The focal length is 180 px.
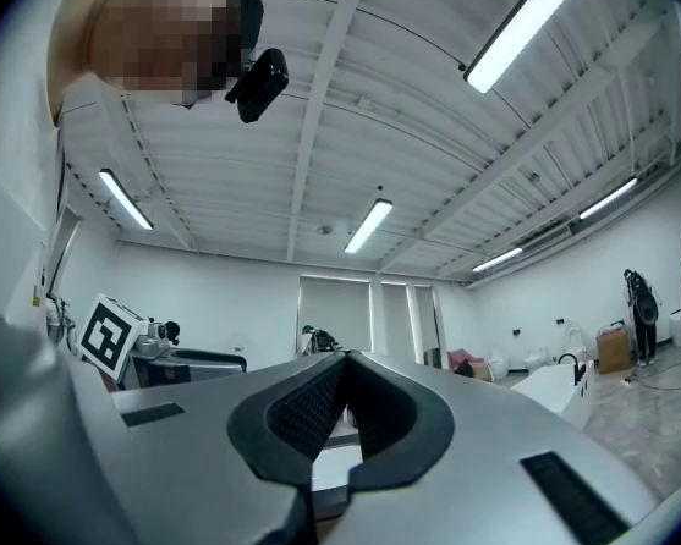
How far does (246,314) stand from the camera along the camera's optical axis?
9.542ft

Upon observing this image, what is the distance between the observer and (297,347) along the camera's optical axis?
9.762ft

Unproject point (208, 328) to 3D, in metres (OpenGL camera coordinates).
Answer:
(-2.137, -0.920, -2.648)

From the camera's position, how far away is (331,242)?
300.9 centimetres

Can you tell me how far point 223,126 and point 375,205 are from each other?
5.152 feet

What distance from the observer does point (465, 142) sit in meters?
1.222

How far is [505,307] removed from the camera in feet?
11.196

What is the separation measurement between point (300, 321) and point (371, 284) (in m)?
1.581

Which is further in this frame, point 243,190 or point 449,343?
point 449,343

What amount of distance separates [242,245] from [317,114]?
265.7cm

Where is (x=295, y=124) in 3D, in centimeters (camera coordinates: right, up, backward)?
(-38.5, 117.8, -120.9)

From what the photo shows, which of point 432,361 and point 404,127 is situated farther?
point 432,361

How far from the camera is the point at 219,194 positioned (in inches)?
76.27

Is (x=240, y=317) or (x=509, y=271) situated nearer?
(x=240, y=317)

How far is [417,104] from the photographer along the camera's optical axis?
99.4 cm

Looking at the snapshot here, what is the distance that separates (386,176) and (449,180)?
71.3 centimetres

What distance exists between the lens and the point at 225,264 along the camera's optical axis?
3059 millimetres

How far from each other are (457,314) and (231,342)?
476.8 cm

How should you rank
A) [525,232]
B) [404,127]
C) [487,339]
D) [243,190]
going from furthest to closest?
1. [487,339]
2. [525,232]
3. [243,190]
4. [404,127]

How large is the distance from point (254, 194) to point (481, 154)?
248.7cm

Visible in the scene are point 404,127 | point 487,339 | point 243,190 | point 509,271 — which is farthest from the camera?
point 487,339

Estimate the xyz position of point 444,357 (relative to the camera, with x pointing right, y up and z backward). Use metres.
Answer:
(2.328, -1.984, -3.682)

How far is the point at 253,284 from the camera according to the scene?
10.186 feet
